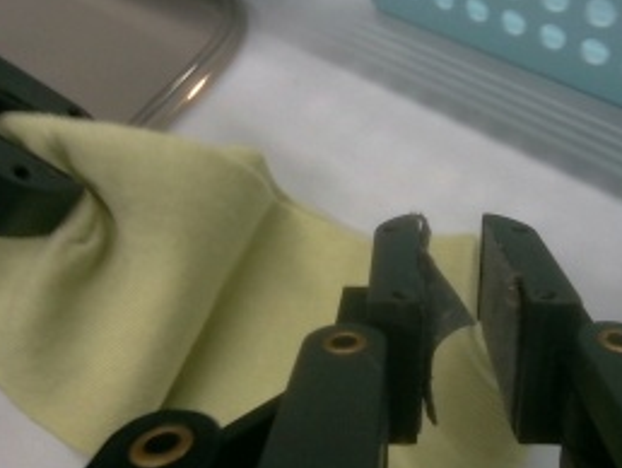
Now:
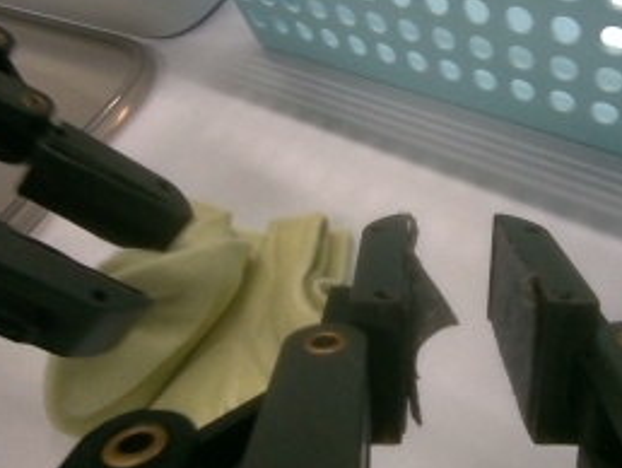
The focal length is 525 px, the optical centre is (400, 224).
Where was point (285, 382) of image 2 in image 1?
on the gripper
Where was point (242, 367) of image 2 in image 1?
hidden
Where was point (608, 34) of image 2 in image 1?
out of view
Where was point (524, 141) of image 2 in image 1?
out of view
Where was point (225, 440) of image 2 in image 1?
on the gripper
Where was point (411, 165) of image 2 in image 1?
[568, 175]
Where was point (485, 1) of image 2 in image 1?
out of view
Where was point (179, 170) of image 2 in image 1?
[278, 149]
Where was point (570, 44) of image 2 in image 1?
out of view
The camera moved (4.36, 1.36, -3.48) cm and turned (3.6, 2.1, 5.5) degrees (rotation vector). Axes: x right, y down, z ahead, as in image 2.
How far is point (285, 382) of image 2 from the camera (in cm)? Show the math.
Match in image 1: it moves with the camera, so can't triangulate
Depth by eye: about 5.9 cm
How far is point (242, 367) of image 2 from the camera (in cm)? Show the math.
Match in image 1: hidden, so can't triangulate
Depth by eye: about 15.6 cm
